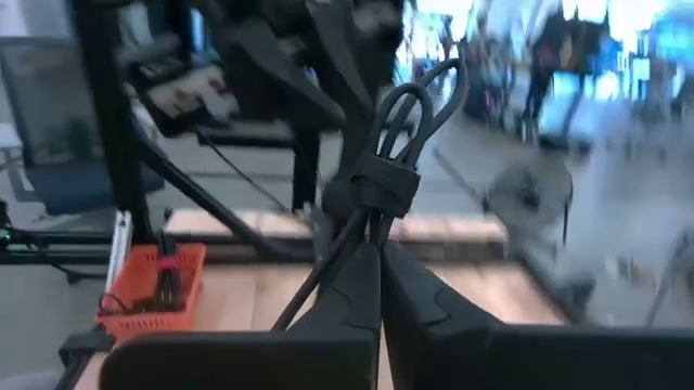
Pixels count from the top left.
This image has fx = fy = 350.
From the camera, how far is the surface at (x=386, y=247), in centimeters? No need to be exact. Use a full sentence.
The range from the camera to the surface at (x=386, y=247) is 10 cm.
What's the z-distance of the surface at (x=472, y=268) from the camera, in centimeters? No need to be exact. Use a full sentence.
Looking through the camera, the surface at (x=472, y=268) is about 70 cm away.
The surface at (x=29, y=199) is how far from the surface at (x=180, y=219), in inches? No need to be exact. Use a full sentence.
The surface at (x=29, y=199) lies at a distance from the surface at (x=180, y=219) of about 57 in.
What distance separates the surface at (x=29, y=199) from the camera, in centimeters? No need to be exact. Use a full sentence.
The range from the camera to the surface at (x=29, y=199) is 162 cm.
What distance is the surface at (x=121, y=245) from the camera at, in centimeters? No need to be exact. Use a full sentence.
The camera sees the surface at (x=121, y=245) at a depth of 55 cm.
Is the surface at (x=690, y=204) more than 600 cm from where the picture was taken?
Nope.
